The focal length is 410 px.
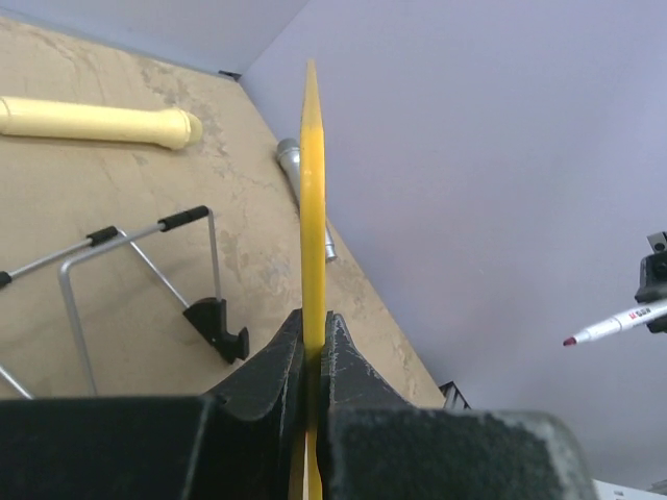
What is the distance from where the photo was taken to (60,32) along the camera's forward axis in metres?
0.47

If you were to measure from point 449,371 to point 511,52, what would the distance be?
1.819ft

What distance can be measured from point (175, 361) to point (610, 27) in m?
0.70

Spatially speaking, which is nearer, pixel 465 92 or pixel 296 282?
pixel 296 282

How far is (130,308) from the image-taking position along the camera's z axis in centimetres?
35.1

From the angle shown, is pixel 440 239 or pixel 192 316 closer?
pixel 192 316

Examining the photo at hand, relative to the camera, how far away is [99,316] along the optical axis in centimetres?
32.6

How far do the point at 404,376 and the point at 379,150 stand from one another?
1.293 feet

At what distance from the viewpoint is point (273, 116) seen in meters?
0.81

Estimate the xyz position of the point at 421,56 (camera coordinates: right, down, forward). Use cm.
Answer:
(13.6, -32.9, 67.6)

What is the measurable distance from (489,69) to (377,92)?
187 mm

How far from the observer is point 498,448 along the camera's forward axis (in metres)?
0.03

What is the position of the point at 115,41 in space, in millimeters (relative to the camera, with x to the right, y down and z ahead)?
(-305, -288, 545)

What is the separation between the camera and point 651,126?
0.57 metres

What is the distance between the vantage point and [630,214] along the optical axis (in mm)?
599

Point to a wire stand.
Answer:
(158, 274)

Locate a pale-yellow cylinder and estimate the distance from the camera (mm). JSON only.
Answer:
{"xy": [94, 120], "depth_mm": 393}

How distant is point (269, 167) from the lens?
0.68 meters

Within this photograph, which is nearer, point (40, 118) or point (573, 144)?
point (40, 118)
